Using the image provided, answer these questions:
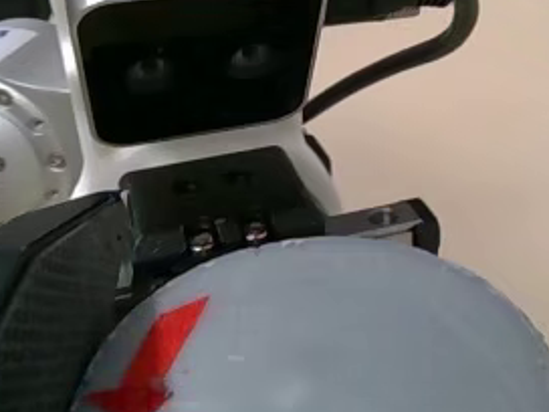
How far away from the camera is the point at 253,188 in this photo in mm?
158

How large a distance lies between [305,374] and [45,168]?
6.74 inches

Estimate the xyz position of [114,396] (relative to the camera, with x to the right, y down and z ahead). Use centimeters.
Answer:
(-1.5, 1.8, 7.9)

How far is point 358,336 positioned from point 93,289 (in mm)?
27

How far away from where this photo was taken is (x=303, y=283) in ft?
0.284

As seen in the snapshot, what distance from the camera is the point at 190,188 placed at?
6.24 inches

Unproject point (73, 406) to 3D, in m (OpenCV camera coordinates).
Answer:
(-0.019, 0.019, 0.079)

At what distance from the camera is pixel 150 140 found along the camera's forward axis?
0.164 m

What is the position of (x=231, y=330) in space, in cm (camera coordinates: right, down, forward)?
(-0.4, 1.2, 8.4)

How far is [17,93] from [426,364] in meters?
0.179

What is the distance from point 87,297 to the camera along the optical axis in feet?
0.267

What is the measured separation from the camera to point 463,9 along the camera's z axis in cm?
18.5

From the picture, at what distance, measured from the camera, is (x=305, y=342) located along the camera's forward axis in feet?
0.265

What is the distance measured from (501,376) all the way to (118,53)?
0.088m

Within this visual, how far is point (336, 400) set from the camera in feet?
0.248

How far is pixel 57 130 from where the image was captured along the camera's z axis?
0.231m
